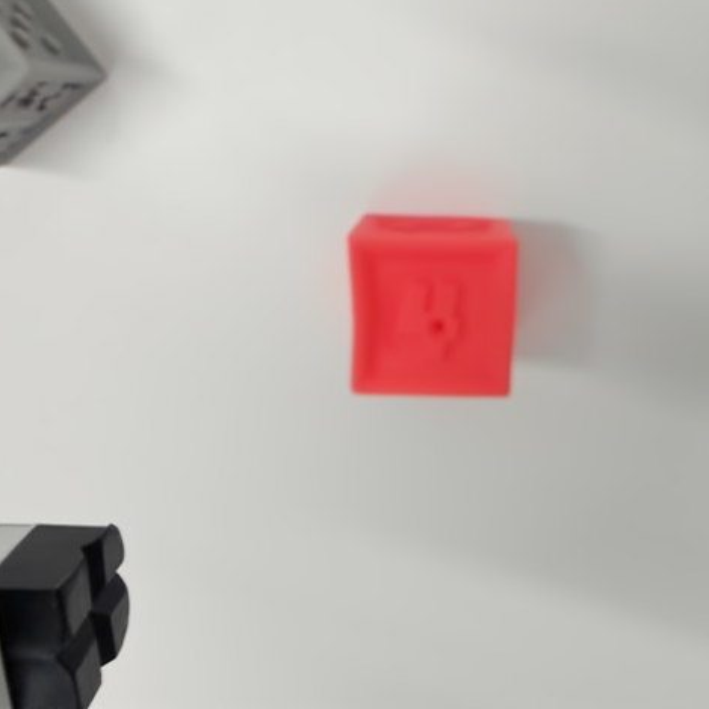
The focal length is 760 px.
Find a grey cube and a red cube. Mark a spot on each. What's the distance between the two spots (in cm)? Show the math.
Grey cube: pixel (20, 67), depth ~ 22.5 cm
Red cube: pixel (434, 278), depth ~ 24.9 cm
Offset across the image ~ 13.4 cm
Depth offset = 24.9 - 22.5 = 2.4 cm
Straight-line distance = sqrt(offset across the image**2 + depth offset**2) = sqrt(13.4**2 + 2.4**2) = 13.6 cm
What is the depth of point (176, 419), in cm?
31.1
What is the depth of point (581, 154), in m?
0.281
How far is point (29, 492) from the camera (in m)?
0.320
